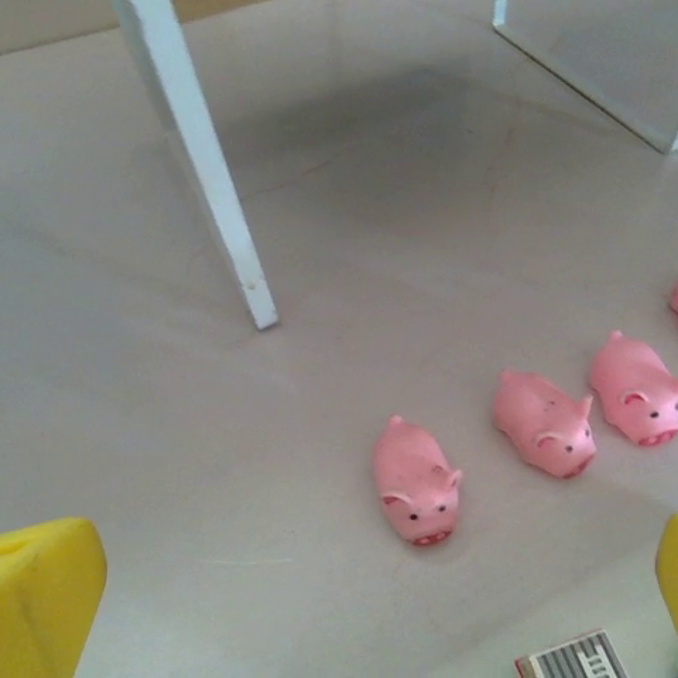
teleop here, will the pink pigs at (417,479) fit between the pads at 0.79 inches open? Return a boolean. Answer: false
Depth of the pink pigs at (417,479) from the viewer? No need to be exact. Don't use digits. Answer: eight inches
In the real world, how long is the pink pigs at (417,479)? No need to be exact. Don't use digits. Answer: two inches
